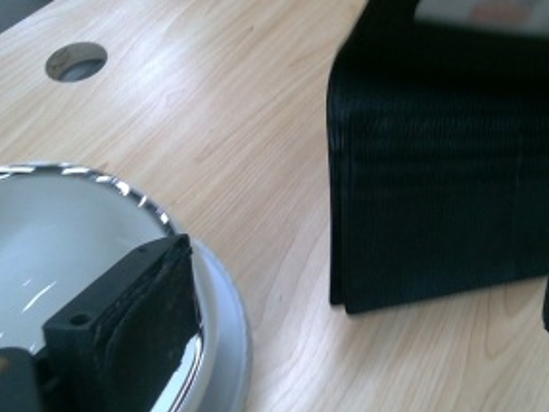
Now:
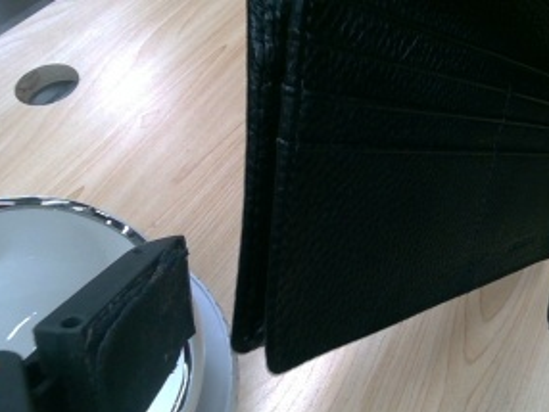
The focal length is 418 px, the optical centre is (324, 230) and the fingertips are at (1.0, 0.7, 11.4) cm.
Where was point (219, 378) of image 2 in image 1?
[232, 359]
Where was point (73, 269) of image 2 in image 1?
[94, 240]
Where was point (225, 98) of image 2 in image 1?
[250, 80]
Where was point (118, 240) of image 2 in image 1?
[136, 212]
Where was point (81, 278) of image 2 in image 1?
[101, 252]
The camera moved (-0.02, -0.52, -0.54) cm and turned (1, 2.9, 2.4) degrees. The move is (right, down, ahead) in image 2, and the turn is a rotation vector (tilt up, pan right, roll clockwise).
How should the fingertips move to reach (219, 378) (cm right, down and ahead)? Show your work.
Same point in image 1: (232, 359)
Lens distortion: small
Corrected for the turn = (232, 359) rotated by (-1, -2.9, -2.4) degrees = (215, 373)
Disparity in y = 373 - 378 = -5 px, too small to triangulate
Depth by eye ≈ 21.3 cm
Right of the camera = (x - centre x) * depth / focal length = (219 - 324) * 21.3 / 418 = -5.4 cm
Down from the camera = (y - centre y) * depth / focal length = (378 - 230) * 21.3 / 418 = 7.5 cm
From the fingertips = (right, down, depth) - fingertips = (-5.4, 7.5, 21.3) - (1.0, 0.7, 11.4) = (-6.4, 6.8, 9.9) cm
Would the fingertips close on that exact spot? no
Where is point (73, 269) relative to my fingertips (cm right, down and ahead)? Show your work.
Same point in image 1: (94, 240)
Lens distortion: small
Corrected for the turn = (94, 240) rotated by (-1, -2.9, -2.4) degrees = (66, 258)
Disparity in y = 258 - 269 = -11 px
Pixels from centre = 258 - 230 = 28 px
Depth = (focal length * move down - pixels from centre * move ahead) / disparity = (418 * (-0.52) - 28 * (-0.54)) / (-11) = (-217.36 - (-15.12)) / (-11) = -202.24 / (-11) = 18.4 cm
Right of the camera = (x - centre x) * depth / focal length = (73 - 324) * 18.4 / 418 = -11.0 cm
Down from the camera = (y - centre y) * depth / focal length = (269 - 230) * 18.4 / 418 = 1.7 cm
From the fingertips = (right, down, depth) - fingertips = (-11.0, 1.7, 18.4) - (1.0, 0.7, 11.4) = (-12.0, 1.0, 7.0) cm
Would the fingertips close on that exact spot? no
